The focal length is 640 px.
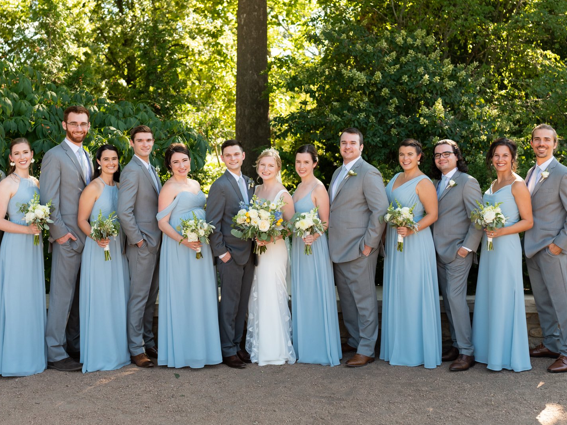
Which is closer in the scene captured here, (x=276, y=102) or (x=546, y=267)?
(x=546, y=267)

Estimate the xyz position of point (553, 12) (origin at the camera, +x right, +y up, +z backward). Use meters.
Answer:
(4.34, 3.24, -10.44)

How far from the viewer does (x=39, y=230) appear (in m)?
5.37

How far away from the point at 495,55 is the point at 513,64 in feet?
1.16

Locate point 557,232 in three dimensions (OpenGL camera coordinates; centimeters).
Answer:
(236, -17, -567)

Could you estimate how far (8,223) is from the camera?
5312 millimetres

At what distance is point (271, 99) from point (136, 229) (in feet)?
28.0

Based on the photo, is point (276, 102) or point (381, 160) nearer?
point (381, 160)

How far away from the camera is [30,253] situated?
5462mm

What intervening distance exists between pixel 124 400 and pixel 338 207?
97.4 inches

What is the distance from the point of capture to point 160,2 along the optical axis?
15496 millimetres

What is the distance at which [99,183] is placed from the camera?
18.4ft

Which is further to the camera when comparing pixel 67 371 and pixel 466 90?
pixel 466 90

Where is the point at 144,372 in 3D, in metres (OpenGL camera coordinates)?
(-1.22, -1.41, -5.62)

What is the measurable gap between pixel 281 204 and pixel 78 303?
7.01 ft

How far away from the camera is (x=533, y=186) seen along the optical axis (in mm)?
5821

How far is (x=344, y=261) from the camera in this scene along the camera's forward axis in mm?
5855

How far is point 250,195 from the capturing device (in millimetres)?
5881

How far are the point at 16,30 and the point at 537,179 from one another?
11808 mm

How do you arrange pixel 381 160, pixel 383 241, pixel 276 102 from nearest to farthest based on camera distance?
1. pixel 383 241
2. pixel 381 160
3. pixel 276 102

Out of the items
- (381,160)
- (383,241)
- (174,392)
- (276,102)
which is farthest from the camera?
(276,102)

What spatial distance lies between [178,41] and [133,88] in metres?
1.54

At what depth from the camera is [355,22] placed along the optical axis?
9.76 metres
